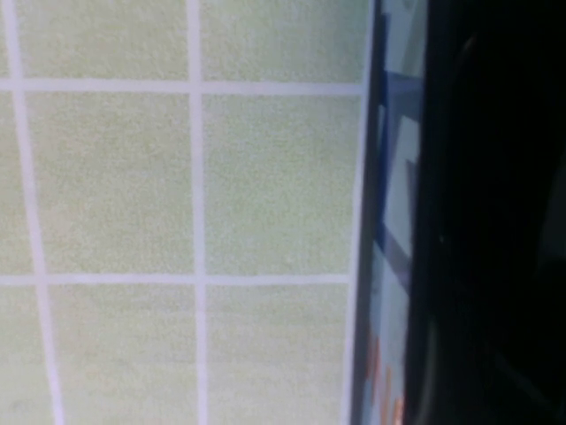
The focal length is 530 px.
Estimate the camera's range to the spot at pixel (326, 278). Tell me briefly. Answer: Its depth is about 13.8 centimeters.
Are the camera and the spot at pixel (98, 79) less than 7 centimeters apart? Write 1 for yes and 0 for no. Answer: 0
Guess how far the spot at pixel (244, 34) is from the lens. Tell me briefly. Answer: Its depth is about 12.0 centimeters.
